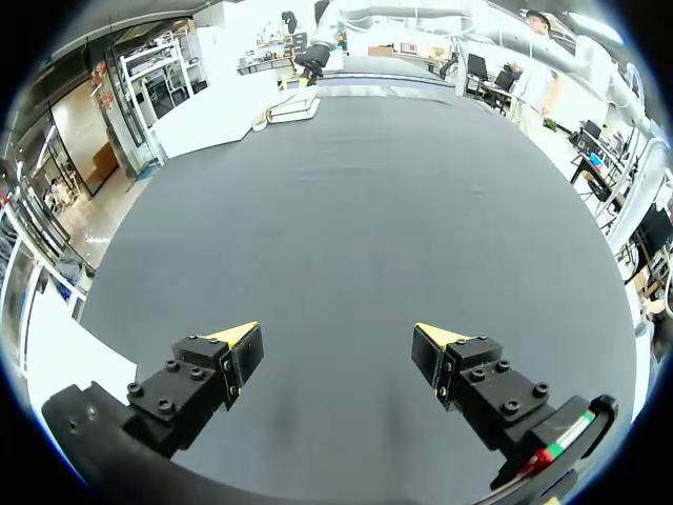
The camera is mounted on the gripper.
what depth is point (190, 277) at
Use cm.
The depth is 27.8 centimetres.
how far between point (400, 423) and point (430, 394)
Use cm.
It comes to 4.3 centimetres.
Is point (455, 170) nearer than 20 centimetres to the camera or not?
no
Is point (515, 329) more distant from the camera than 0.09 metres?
yes
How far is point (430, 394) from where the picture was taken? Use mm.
178 millimetres or so.
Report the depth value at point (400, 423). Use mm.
Depth: 164 millimetres.
